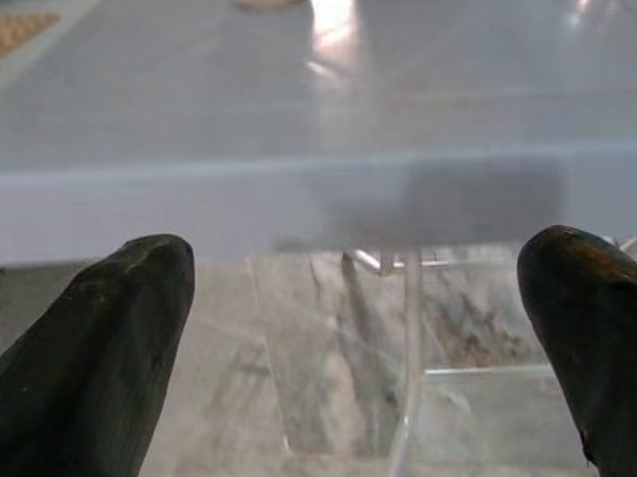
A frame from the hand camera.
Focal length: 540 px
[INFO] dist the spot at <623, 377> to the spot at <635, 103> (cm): 14
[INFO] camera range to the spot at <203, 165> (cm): 18
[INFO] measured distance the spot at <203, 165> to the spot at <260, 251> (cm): 4
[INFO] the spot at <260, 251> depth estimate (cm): 19
